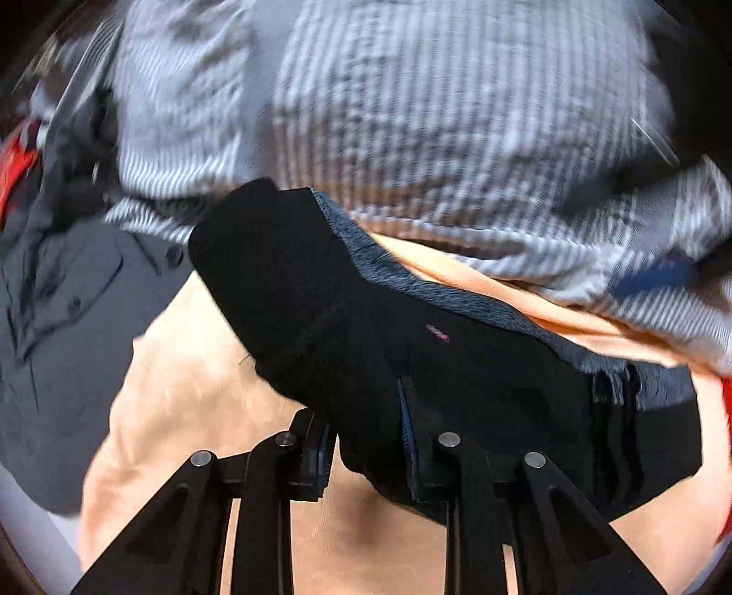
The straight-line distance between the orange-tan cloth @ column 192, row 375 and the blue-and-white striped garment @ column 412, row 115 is 29 cm.
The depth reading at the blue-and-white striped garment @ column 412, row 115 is 21 cm.
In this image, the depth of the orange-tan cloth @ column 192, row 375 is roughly 19 cm.
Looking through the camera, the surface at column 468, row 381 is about 22 cm away.
